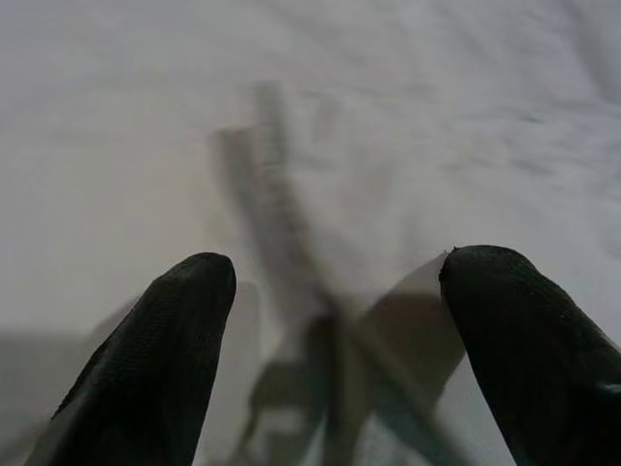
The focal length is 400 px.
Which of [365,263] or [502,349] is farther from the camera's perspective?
[365,263]

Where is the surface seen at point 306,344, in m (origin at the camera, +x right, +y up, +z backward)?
(-0.002, -0.031, -0.111)

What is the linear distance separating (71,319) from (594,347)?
0.120 meters

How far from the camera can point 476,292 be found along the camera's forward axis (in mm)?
84

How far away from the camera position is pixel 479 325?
8.2cm

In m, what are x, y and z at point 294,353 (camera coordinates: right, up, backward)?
(-0.006, -0.035, -0.113)

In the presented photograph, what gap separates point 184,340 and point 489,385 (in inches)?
2.42

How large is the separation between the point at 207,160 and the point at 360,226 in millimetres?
62

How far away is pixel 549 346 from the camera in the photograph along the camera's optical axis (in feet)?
0.206

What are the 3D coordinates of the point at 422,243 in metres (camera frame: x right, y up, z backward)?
(0.031, -0.003, -0.111)

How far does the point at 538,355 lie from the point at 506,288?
0.015m

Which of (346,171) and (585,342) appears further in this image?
(346,171)

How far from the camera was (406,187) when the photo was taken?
0.397 feet

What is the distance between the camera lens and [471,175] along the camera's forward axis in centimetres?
13.4

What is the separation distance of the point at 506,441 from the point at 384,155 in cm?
8.5

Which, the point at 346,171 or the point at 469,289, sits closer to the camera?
the point at 469,289

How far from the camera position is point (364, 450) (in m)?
0.100

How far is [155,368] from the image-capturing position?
0.061 m

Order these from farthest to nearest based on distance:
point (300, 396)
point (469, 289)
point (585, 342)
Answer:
1. point (300, 396)
2. point (469, 289)
3. point (585, 342)

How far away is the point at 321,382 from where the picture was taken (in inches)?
4.27

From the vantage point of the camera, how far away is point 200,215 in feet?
0.435

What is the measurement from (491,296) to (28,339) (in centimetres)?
11.4

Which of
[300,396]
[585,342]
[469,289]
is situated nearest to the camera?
[585,342]
